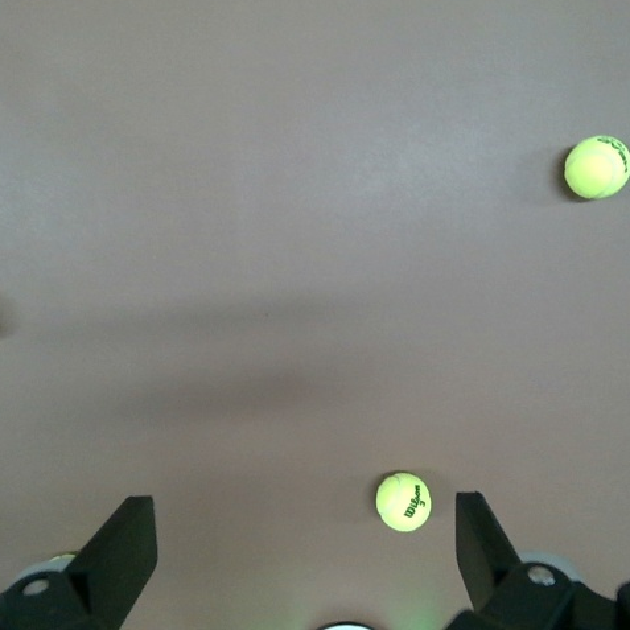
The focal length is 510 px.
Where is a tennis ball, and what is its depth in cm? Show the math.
Location: (598, 164)
Endpoints: (598, 136), (598, 198)
Size in the image = 198 - 136 = 62 px
Physical size: about 6.5 cm
Depth = focal length * physical size / size in the image = 510 * 6.5 / 62 = 53.5 cm
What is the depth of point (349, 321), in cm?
63.3
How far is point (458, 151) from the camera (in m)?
0.59
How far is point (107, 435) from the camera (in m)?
0.67
